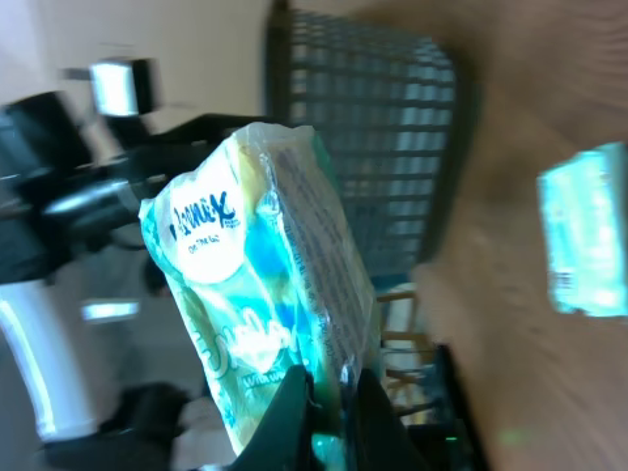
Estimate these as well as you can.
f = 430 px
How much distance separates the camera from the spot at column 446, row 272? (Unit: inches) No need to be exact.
Around 25 inches
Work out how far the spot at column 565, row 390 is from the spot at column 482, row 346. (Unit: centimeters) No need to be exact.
Around 16 centimeters
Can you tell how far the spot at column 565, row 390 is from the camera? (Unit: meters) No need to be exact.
Around 0.34 meters
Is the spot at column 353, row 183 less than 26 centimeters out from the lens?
No
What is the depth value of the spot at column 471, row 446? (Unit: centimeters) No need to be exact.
Around 51 centimeters
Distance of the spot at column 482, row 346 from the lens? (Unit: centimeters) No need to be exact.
Around 50 centimeters
